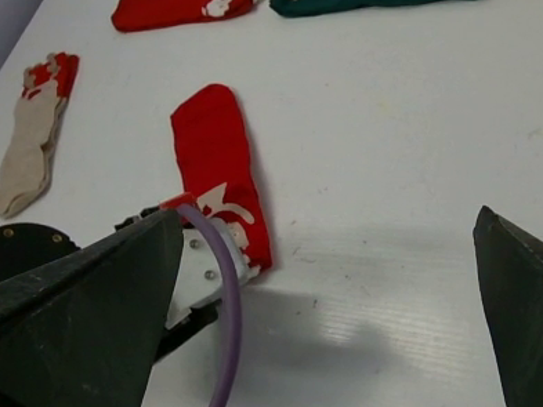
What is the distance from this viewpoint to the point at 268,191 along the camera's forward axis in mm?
521

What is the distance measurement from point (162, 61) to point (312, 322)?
0.411m

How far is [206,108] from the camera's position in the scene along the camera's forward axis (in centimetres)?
59.8

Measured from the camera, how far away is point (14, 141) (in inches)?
29.49

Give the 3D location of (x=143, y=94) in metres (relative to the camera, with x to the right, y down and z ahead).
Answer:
(-0.157, -0.135, 0.684)

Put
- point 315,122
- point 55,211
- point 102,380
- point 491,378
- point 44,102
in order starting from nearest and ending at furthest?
1. point 102,380
2. point 491,378
3. point 315,122
4. point 55,211
5. point 44,102

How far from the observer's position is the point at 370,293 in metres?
0.426

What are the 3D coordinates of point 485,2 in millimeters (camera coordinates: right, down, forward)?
(206, -195, 490)

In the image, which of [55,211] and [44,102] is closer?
[55,211]

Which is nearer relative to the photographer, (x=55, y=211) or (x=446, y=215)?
(x=446, y=215)

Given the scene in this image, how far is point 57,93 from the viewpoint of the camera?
0.750 metres

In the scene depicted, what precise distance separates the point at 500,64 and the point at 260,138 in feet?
0.800

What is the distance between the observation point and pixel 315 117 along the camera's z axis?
0.532m

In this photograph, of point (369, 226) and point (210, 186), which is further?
point (210, 186)

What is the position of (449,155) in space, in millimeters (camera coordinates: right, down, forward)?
(150, -40, 441)

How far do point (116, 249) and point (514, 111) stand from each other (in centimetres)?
39.8

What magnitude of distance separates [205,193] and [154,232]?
394mm

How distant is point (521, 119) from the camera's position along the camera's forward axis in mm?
421

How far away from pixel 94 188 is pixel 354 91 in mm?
320

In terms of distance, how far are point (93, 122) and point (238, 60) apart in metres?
0.209

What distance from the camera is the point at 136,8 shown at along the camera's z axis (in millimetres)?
760

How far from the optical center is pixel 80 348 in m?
0.103

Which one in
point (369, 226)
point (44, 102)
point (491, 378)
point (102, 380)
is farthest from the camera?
point (44, 102)
